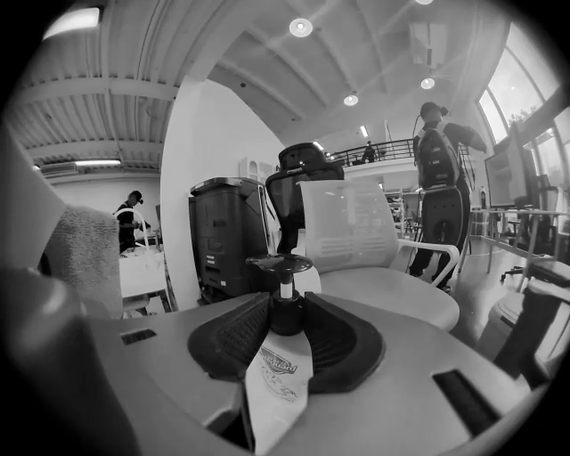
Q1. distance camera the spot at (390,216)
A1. 0.56 m

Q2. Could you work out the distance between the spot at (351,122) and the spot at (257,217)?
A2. 6.34 m

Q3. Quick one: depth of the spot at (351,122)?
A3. 4.54 m

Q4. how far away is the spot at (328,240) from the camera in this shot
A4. 0.56 m

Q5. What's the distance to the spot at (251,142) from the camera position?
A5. 2.49 m

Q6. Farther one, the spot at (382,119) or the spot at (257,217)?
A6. The spot at (382,119)

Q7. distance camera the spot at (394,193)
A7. 4.16 m

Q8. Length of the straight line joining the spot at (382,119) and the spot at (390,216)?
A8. 6.37 m

